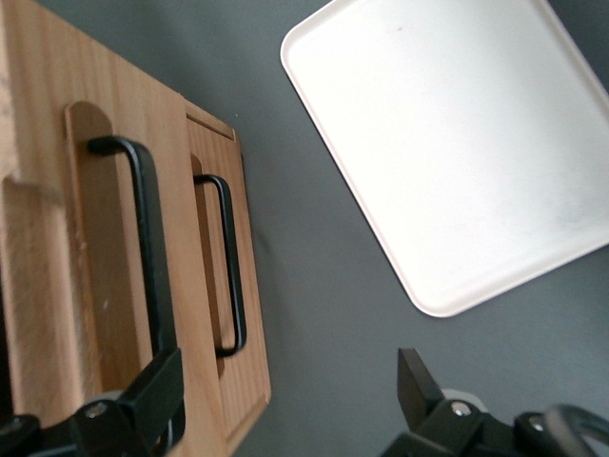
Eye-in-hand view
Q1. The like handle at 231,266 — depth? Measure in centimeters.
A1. The like handle at 231,266 sits about 35.1 centimeters away.

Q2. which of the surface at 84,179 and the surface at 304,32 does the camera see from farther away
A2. That's the surface at 304,32.

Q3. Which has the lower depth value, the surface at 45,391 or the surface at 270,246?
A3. The surface at 45,391, I think.

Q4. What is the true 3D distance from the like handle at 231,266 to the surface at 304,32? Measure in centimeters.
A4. The distance is about 30.1 centimeters.

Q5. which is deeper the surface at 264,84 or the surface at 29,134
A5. The surface at 264,84 sits farther back.

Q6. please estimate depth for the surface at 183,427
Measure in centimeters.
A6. It's about 19.1 centimeters away.

